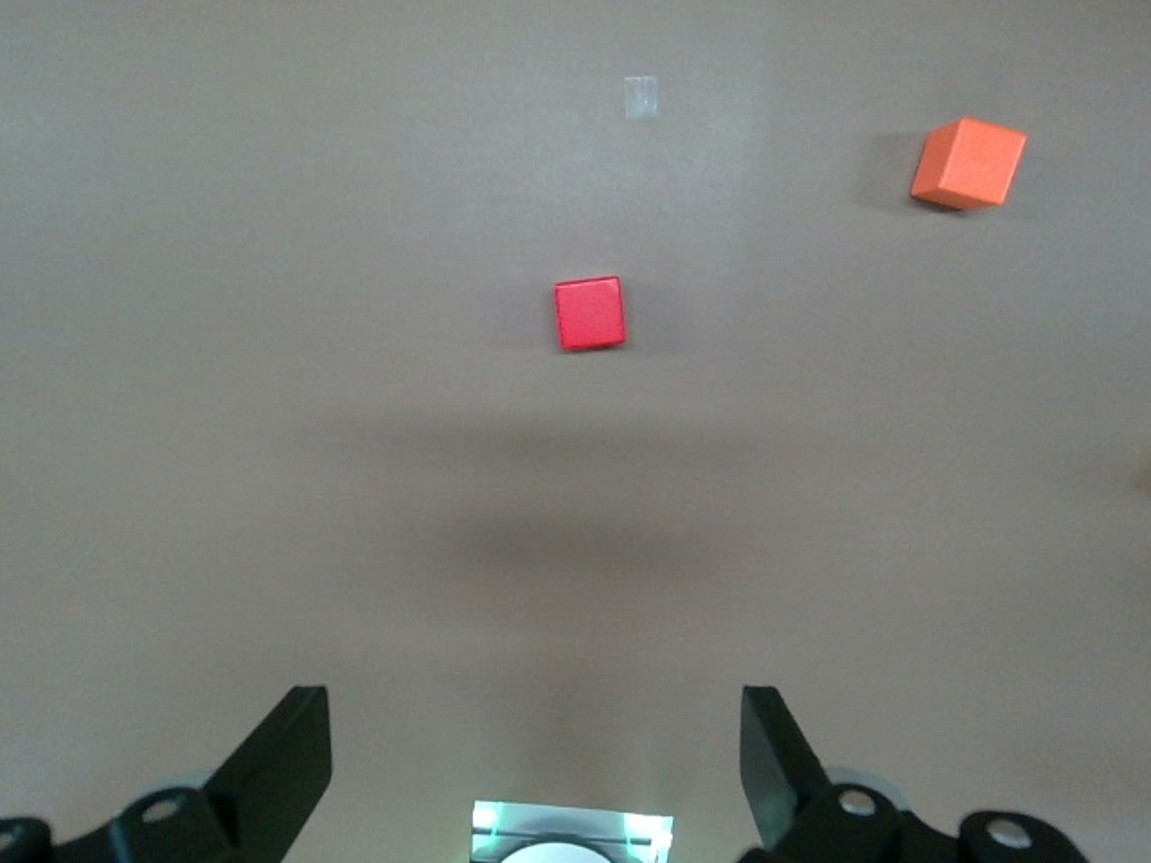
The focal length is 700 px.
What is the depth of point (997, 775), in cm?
66.4
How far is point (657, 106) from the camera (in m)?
0.524
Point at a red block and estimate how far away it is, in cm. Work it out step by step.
Pixel: (588, 304)
Endpoints: (586, 281), (594, 347)
Size in pixels = sqrt((594 - 586)^2 + (347 - 281)^2) = 66 px
Physical size ≈ 5.0 cm
Depth = focal length * physical size / size in pixels = 700 * 5.0 / 66 = 53.0 cm
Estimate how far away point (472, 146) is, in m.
0.533
